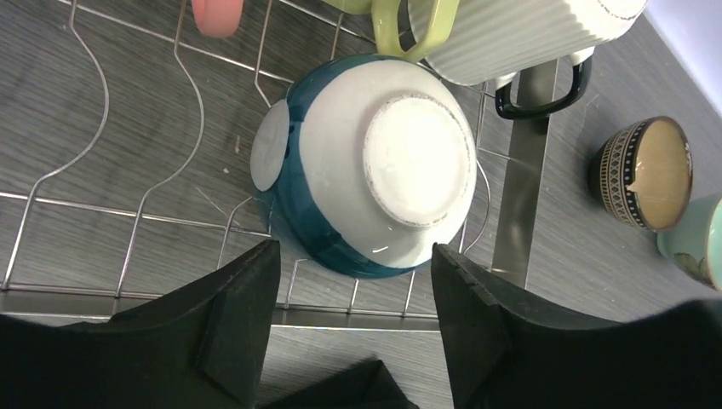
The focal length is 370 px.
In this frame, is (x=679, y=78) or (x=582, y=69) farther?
(x=679, y=78)

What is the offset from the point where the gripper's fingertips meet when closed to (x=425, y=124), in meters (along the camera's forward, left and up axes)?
(0.002, -0.029, 0.052)

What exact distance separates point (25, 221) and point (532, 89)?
1.036 feet

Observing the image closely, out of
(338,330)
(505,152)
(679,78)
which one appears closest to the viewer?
(338,330)

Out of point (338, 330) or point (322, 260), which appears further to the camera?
point (338, 330)

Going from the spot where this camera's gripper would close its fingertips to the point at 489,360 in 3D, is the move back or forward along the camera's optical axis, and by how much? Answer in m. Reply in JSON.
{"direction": "back", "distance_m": 0.062}

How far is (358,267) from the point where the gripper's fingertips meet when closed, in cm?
1.4

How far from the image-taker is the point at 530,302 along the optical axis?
85 millimetres

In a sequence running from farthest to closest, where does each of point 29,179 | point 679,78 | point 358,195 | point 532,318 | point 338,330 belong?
point 679,78, point 338,330, point 29,179, point 358,195, point 532,318

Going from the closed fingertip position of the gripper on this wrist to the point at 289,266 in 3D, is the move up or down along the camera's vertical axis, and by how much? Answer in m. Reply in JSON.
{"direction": "down", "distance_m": 0.021}

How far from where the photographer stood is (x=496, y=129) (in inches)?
12.88

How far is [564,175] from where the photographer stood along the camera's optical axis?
37.3cm

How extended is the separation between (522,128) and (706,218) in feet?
0.994

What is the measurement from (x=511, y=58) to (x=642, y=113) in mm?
359

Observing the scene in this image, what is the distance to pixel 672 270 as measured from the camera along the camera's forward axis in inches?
18.98

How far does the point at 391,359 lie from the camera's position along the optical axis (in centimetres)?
27.9

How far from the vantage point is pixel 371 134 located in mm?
138

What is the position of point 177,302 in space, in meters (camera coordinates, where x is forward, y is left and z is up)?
(0.084, 0.042, -0.022)

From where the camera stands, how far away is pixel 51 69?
183 mm

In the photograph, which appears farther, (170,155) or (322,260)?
(170,155)

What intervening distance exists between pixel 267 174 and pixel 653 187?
0.365 m

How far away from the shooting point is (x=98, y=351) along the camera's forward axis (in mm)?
49

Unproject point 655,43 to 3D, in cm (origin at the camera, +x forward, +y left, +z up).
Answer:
(45.0, -36.4, 20.2)

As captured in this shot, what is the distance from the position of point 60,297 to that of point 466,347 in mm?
201

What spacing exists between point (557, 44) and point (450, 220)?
0.101 metres

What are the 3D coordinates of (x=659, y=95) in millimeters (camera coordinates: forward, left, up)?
(458, -377, 140)

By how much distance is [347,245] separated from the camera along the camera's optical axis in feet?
0.494
